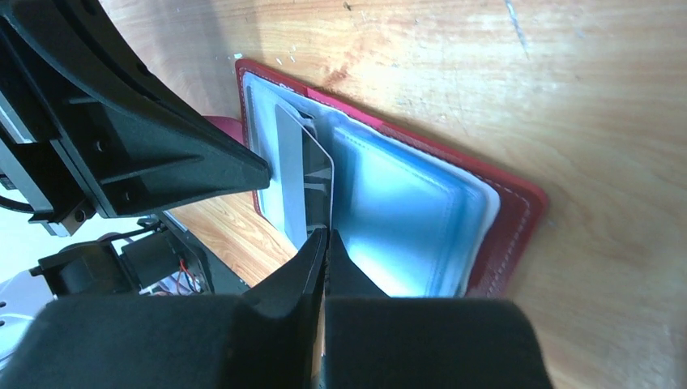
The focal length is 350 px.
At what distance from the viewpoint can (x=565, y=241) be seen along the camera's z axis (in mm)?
98

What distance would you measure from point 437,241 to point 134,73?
0.158 metres

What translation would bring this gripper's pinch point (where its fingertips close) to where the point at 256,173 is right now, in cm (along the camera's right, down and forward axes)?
(-3.8, -2.9, 3.4)

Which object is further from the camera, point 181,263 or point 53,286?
point 181,263

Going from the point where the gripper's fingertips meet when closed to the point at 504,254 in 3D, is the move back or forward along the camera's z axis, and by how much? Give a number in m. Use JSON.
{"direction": "back", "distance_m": 0.039}

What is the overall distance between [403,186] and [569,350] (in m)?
0.074

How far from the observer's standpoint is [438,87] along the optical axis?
10.8 cm

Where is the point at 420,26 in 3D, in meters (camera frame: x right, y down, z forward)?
(0.024, -0.050, 0.104)

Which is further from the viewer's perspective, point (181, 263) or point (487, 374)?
point (181, 263)

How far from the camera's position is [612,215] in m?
0.086

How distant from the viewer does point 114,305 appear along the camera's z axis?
0.033 m

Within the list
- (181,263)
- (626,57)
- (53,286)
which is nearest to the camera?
(626,57)

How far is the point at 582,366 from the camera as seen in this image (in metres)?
0.109

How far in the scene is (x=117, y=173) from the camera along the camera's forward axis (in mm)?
169

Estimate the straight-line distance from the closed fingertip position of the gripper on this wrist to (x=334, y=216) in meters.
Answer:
0.015

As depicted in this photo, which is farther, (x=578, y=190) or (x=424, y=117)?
(x=424, y=117)

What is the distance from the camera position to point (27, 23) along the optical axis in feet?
0.417

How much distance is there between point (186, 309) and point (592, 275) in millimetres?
106

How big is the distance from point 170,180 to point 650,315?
198 mm

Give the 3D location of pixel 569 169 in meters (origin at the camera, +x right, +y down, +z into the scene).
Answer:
(0.060, -0.006, 0.090)

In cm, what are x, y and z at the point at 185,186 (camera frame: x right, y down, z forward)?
(-8.3, -0.3, 18.6)

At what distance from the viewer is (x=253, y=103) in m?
0.183

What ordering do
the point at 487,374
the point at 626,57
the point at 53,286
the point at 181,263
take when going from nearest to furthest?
the point at 487,374
the point at 626,57
the point at 53,286
the point at 181,263

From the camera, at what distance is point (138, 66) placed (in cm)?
17.2

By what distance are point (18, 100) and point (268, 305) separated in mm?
141

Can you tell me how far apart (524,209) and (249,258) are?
251 millimetres

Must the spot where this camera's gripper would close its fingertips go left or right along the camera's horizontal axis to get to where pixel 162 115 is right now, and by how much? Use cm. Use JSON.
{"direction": "left", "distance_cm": 7.7}
